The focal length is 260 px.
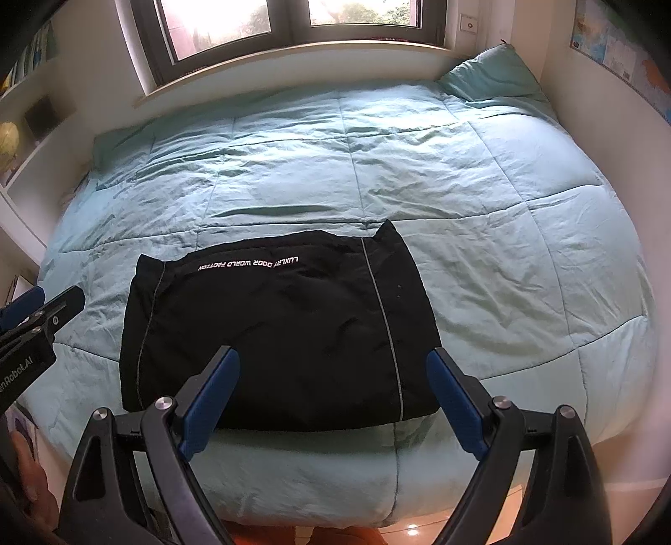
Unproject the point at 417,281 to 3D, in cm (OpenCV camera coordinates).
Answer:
(13.4, 0.8, 39.3)

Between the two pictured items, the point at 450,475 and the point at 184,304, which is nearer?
the point at 450,475

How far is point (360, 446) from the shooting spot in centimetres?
30.7

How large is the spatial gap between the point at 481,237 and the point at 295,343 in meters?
0.439

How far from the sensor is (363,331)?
354 mm

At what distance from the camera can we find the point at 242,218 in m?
0.573

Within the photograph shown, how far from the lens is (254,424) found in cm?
29.9

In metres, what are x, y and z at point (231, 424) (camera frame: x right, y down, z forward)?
(-0.145, 0.211, 0.301)

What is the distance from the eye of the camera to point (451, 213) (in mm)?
537

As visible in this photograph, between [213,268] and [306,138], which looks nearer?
[213,268]

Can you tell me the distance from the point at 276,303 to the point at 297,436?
8.17 inches

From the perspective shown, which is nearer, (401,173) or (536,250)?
(536,250)

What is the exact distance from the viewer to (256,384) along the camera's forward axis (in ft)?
1.066

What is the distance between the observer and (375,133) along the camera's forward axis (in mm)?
699

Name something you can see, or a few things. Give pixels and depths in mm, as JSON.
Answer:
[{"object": "quilt", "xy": [461, 188], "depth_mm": 563}]

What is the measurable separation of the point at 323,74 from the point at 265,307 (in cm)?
91.4

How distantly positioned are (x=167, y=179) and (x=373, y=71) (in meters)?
0.859

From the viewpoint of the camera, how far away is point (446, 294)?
0.444 m
